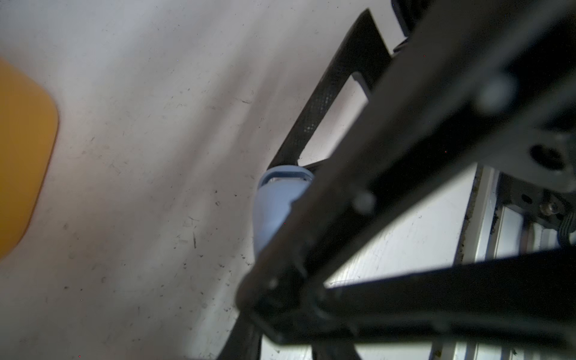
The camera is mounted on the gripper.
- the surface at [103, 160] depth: 6.5 in
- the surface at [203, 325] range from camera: 5.9 in
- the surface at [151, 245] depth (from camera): 6.2 in
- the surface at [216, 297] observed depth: 6.1 in
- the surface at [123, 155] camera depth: 6.6 in
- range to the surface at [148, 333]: 5.7 in
